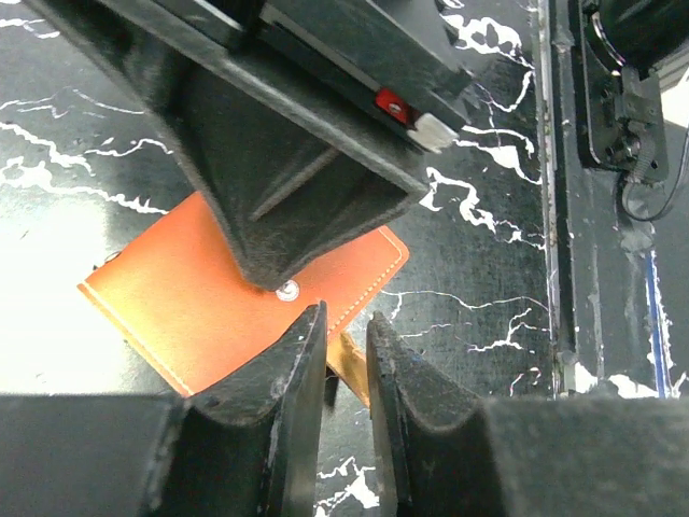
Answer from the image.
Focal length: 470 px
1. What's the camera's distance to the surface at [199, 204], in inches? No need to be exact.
7 inches
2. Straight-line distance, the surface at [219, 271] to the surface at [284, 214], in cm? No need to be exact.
5 centimetres
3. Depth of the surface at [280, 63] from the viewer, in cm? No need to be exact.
9 centimetres
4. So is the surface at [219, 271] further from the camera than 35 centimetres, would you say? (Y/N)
N
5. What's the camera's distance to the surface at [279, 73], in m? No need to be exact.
0.09 metres
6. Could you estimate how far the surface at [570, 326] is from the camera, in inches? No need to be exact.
10 inches
